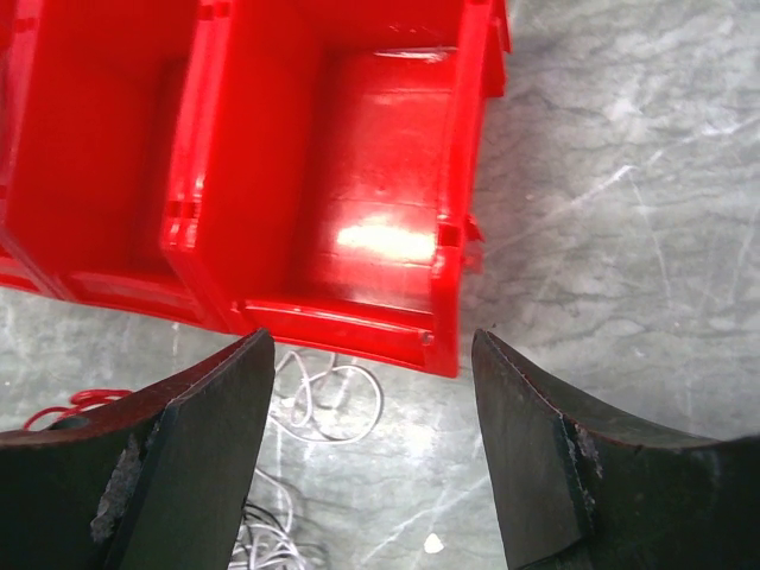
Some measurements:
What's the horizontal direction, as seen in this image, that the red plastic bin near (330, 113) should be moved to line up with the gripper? right
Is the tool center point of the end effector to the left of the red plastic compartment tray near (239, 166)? no
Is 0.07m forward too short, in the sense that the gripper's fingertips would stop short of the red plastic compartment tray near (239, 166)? yes
